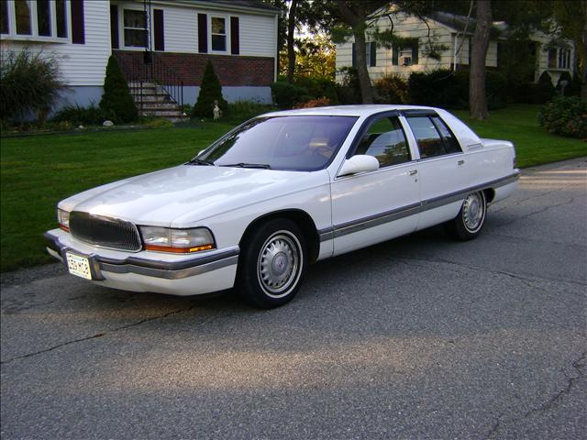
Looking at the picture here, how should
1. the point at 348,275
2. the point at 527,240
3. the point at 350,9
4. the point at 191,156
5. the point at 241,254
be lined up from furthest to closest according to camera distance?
1. the point at 350,9
2. the point at 191,156
3. the point at 527,240
4. the point at 348,275
5. the point at 241,254

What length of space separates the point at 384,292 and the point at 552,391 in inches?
76.1

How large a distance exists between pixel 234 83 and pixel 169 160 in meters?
14.7

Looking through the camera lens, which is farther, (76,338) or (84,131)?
(84,131)

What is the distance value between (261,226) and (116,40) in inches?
778

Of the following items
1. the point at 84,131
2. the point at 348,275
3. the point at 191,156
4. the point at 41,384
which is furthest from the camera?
the point at 84,131

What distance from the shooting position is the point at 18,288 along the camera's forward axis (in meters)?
5.71

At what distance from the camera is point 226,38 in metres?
25.5

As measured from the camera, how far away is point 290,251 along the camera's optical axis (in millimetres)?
5152

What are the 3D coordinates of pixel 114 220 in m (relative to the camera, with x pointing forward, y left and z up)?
(4.68, 1.31, 0.00)

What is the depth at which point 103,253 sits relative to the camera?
4.73 metres

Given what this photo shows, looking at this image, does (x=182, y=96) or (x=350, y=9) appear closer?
(x=182, y=96)

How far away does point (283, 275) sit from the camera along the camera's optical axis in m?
5.11

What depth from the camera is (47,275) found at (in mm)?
6070

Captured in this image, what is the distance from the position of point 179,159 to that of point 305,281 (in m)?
6.75

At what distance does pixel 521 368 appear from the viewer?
12.9 feet

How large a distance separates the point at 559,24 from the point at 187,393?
35.1 meters

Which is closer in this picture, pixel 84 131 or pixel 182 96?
pixel 84 131

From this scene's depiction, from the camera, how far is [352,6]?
1095 inches

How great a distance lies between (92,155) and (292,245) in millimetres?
8118

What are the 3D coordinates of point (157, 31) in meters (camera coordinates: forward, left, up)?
(23.28, 4.94, 6.83)

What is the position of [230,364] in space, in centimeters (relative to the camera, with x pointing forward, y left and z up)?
(405, 40, -91)

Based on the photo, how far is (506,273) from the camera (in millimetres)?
5938
